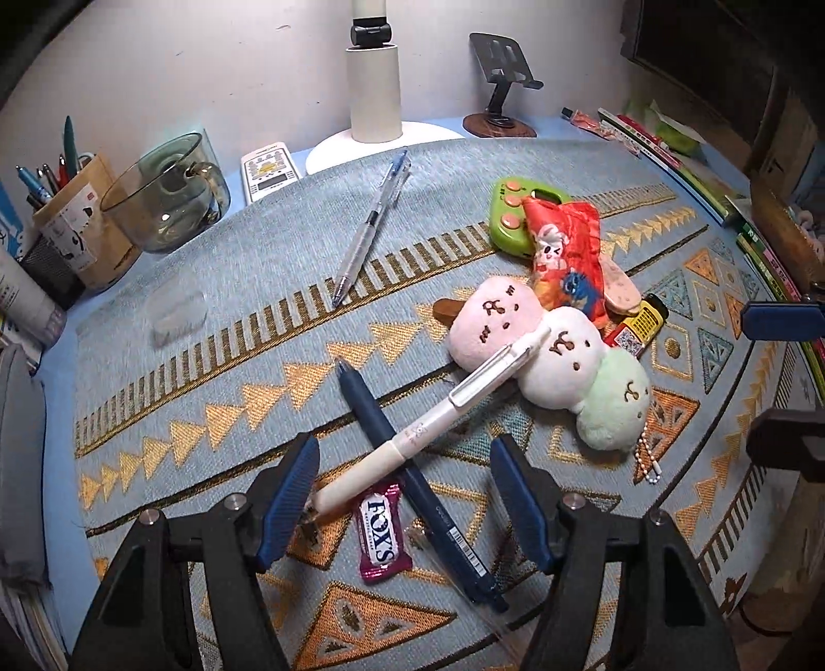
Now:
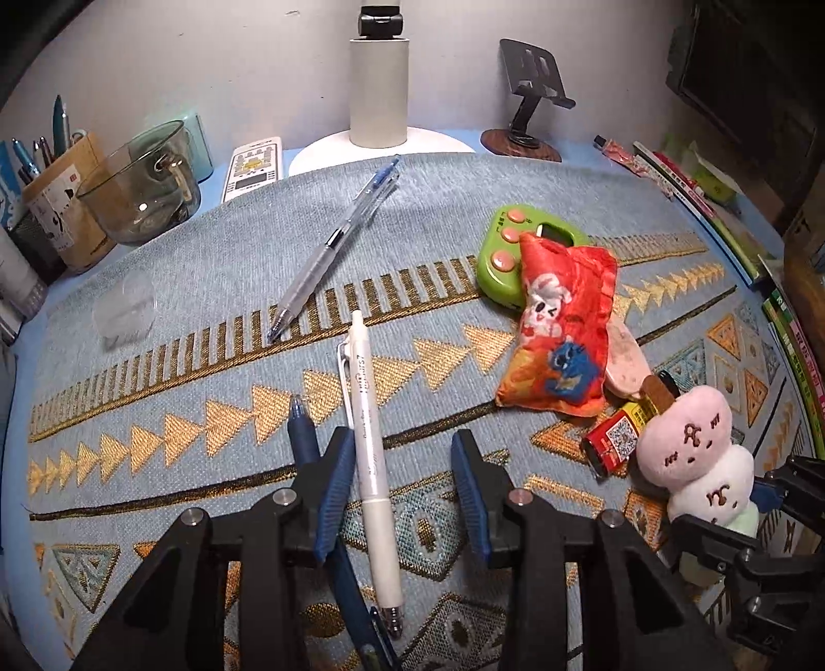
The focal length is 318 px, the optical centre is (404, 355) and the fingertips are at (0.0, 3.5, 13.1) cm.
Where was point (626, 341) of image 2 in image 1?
[616, 272]
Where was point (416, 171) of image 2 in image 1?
[421, 158]
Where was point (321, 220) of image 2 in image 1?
[351, 206]
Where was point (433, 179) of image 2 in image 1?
[437, 164]
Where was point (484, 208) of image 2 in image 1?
[484, 183]
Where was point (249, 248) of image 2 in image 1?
[289, 236]
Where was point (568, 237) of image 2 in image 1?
[556, 198]
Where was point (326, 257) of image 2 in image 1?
[369, 233]
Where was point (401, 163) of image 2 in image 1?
[409, 153]
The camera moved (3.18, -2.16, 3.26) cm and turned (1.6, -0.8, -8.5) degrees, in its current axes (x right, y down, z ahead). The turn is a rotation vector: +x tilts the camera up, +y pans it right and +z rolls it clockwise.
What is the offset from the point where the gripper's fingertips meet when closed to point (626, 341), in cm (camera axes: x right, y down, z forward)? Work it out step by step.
In image 1: (616, 272)
Lens distortion: too large to triangulate
Estimated depth: about 14.0 cm
Right of the camera: about 11.9 cm
Down from the camera: about -0.7 cm
Offset = (right, down, depth) - fingertips = (11.9, -0.7, 14.0) - (0.0, 3.5, 13.1) = (11.9, -4.2, 0.9) cm
Is that point where the fingertips would close? no
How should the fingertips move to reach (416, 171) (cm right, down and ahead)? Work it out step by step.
In image 1: (421, 158)
Lens distortion: too large to triangulate
Estimated depth: about 19.4 cm
Right of the camera: about 0.8 cm
Down from the camera: about -12.7 cm
Offset = (right, down, depth) - fingertips = (0.8, -12.7, 19.4) - (0.0, 3.5, 13.1) = (0.8, -16.2, 6.3) cm
Is that point where the fingertips would close? no
